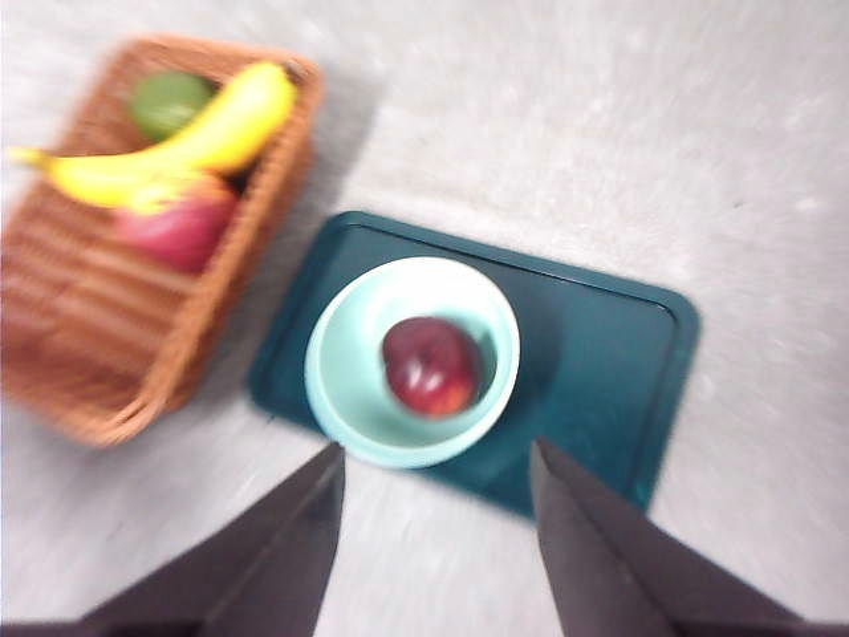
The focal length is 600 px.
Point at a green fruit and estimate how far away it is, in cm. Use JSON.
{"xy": [170, 100], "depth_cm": 44.1}
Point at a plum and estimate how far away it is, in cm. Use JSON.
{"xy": [431, 365], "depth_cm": 33.0}
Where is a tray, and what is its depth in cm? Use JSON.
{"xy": [610, 385], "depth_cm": 36.0}
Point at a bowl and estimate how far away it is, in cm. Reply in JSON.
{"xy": [348, 385], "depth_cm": 36.3}
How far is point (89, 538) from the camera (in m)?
0.398
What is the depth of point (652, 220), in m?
0.397
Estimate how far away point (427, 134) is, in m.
0.461
